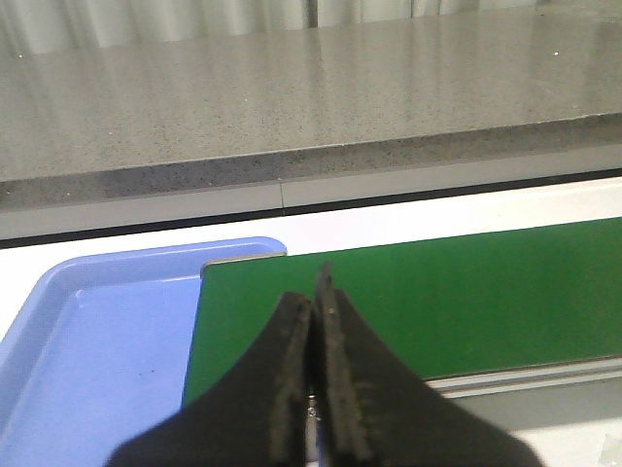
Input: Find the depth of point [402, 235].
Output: 56.2 cm
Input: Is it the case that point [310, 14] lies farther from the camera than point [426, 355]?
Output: yes
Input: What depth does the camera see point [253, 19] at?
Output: 102.5 cm
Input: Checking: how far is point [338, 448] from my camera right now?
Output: 6.2 cm
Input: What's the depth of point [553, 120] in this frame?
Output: 57.3 cm
